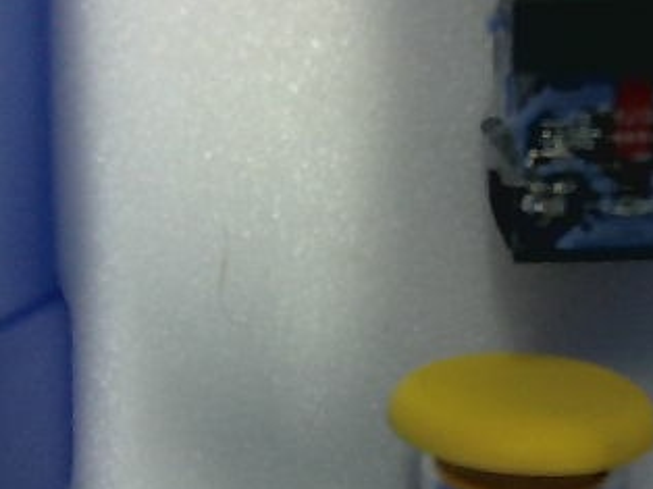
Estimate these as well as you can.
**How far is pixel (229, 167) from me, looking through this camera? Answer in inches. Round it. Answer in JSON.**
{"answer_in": 6}

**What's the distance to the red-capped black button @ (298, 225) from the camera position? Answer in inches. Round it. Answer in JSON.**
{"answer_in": null}

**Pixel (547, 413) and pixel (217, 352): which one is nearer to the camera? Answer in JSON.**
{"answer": "pixel (547, 413)"}

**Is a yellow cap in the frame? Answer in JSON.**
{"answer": true}

